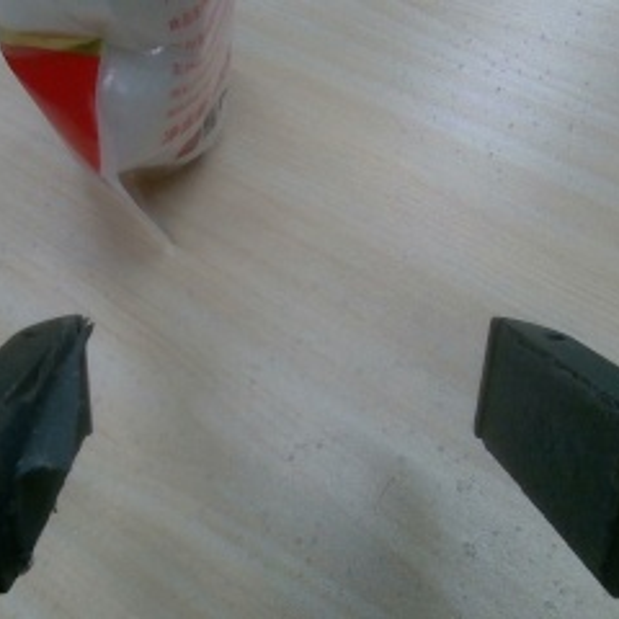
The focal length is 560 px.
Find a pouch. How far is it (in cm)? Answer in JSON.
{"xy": [125, 78], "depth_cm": 12.1}
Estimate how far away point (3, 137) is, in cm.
18.6
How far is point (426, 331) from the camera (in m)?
0.147
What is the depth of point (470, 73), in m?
0.198
